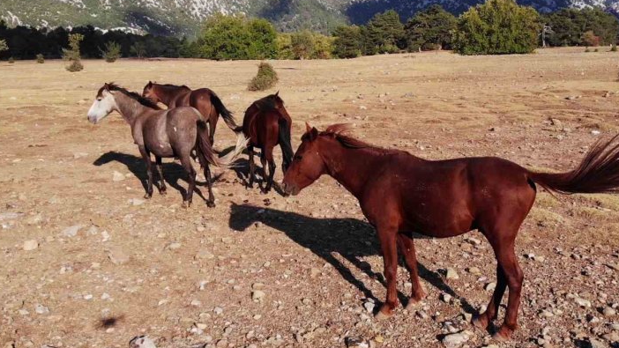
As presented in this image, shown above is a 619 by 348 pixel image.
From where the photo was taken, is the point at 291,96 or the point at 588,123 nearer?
the point at 588,123

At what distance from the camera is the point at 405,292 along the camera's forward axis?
19.5ft

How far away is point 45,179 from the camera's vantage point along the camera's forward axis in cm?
1109

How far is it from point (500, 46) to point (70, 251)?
73514 mm

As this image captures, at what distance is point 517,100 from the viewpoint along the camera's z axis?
2128cm

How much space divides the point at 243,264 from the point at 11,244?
3697 mm

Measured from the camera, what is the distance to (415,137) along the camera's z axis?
1494 centimetres

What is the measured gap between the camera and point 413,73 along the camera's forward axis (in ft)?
124

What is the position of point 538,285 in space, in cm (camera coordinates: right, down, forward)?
(296, 145, 583)

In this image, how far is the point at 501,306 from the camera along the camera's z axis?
5.46m

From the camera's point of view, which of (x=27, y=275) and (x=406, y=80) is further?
(x=406, y=80)

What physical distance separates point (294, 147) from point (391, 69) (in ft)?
101

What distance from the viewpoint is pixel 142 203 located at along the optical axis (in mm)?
9534

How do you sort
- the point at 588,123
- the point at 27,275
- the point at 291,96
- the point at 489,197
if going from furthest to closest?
the point at 291,96
the point at 588,123
the point at 27,275
the point at 489,197

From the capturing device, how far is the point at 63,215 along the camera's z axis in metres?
8.72

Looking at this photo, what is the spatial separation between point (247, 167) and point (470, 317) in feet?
26.3

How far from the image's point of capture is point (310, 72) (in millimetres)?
41691

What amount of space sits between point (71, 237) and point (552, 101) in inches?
796

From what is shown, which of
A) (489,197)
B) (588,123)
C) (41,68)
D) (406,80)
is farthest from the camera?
(41,68)

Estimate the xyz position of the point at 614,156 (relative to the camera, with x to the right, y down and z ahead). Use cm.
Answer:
(302, -17, 441)

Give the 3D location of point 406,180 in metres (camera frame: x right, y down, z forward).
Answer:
(1.09, 0.07, 5.10)

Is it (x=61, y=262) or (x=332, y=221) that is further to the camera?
(x=332, y=221)

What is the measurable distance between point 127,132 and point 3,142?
359 centimetres
